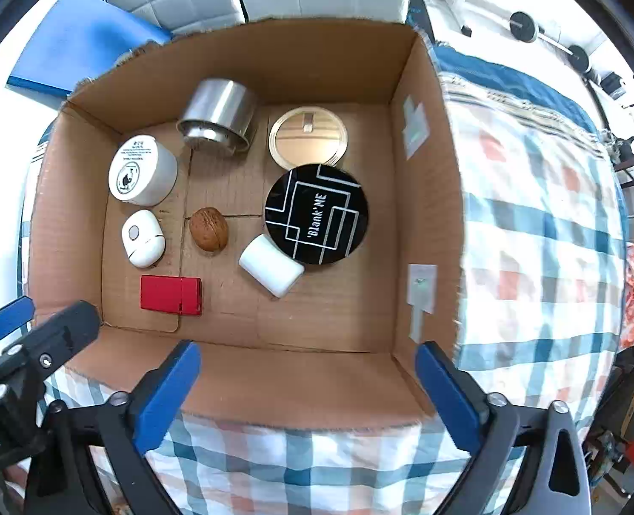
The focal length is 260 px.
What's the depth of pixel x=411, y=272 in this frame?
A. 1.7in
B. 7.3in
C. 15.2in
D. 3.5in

B

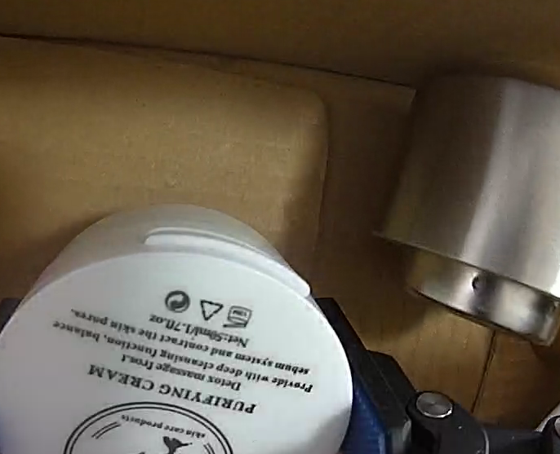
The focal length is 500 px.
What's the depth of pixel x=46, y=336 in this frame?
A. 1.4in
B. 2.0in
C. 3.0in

C

